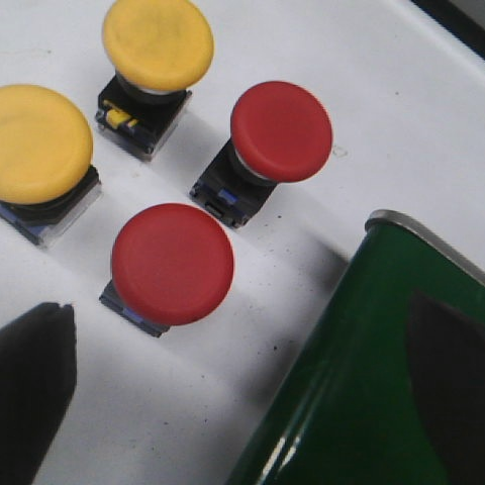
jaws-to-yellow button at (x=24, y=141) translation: left 6.4 centimeters, up 4.2 centimeters, forward 5.3 centimeters
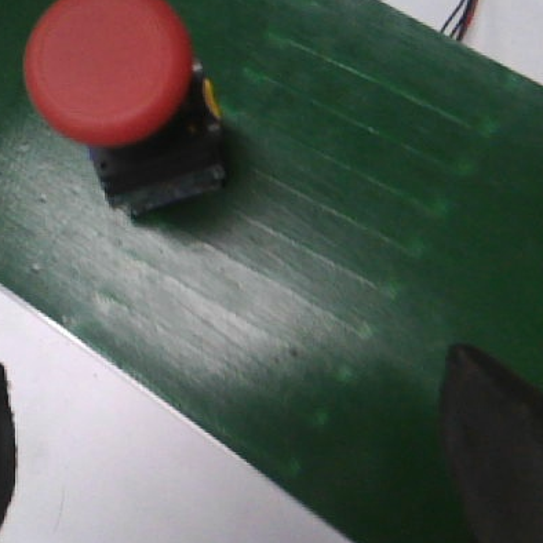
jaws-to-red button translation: left 2.7 centimeters, up 5.2 centimeters, forward 6.1 centimeters
